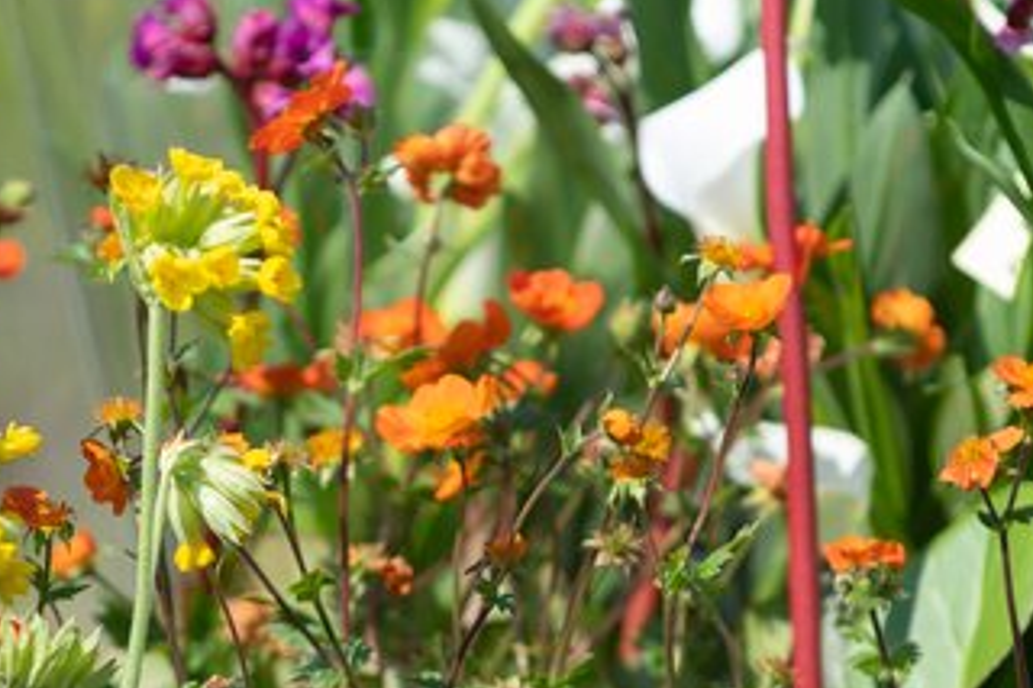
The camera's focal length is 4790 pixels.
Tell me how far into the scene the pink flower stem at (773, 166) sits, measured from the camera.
1.30 meters
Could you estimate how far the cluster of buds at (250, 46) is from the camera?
1.38 meters
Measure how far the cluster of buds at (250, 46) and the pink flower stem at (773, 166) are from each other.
0.17 meters
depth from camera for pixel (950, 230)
1.47 meters
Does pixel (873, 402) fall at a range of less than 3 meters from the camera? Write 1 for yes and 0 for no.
1
